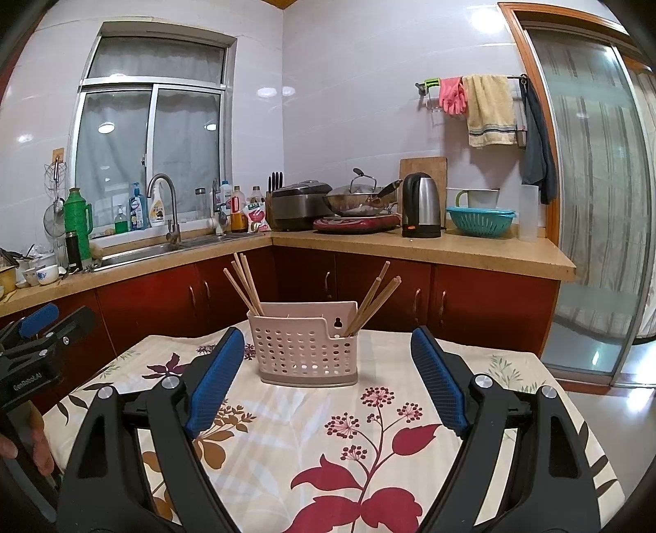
> Can you tell how far the floral tablecloth seen at column 312, row 414 is from the camera?
[A] 17 cm
[B] 36 cm
B
> how far is the pale pink perforated utensil holder seen at column 304, row 345 from point column 271, row 384 in real life
[A] 12 cm
[B] 19 cm
A
> I'd like the distance from the camera to point column 438, row 461.
[A] 7 cm
[B] 45 cm
[C] 13 cm
[D] 24 cm
D
> How far back from the lens is point column 213, row 380?
[A] 21 cm
[B] 13 cm
[C] 8 cm
C
> How far is point column 261, row 272 from where the picture was taken?
[A] 65 cm
[B] 111 cm
B
> Work out how far the pale pink perforated utensil holder seen at column 304, row 345 is from the camera's viewpoint.
[A] 41 cm
[B] 19 cm
[C] 9 cm
[D] 4 cm
A
> Could you tell me how far apart point column 445, row 284 and the floral tablecloth seen at column 312, row 414 really are?
[A] 50 cm
[B] 24 cm
A
